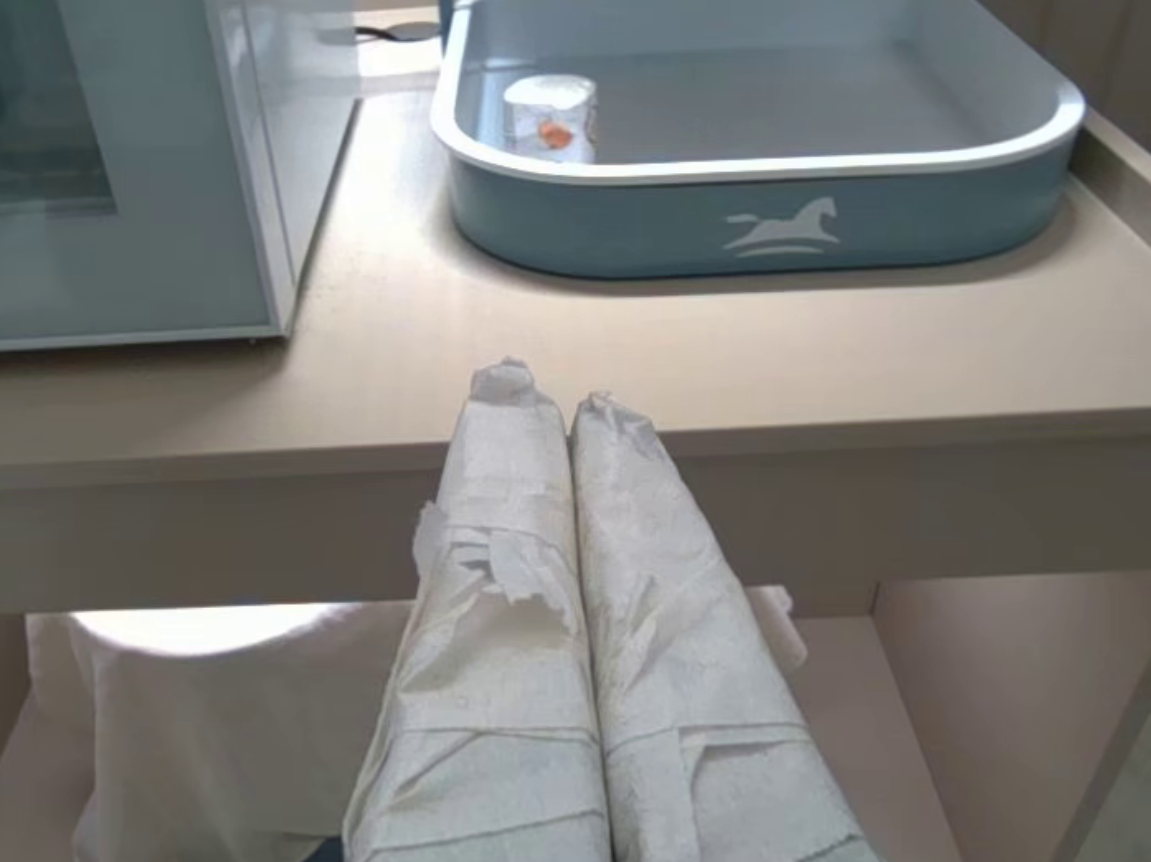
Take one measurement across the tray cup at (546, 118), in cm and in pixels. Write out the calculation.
Physical size ≈ 4.6 cm
Edge pixels: (507, 118), (593, 118)
Apparent size = 593 − 507 = 86 px
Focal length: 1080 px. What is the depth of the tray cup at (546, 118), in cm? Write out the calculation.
Depth = focal length × physical size / apparent size = 1080 × 4.6 / 86 = 57.8 cm
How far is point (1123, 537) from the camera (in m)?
0.505
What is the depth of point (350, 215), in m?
0.624
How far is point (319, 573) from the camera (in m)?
0.508
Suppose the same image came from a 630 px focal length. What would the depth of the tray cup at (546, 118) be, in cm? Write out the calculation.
Depth = focal length × physical size / apparent size = 630 × 4.6 / 86 = 33.7 cm
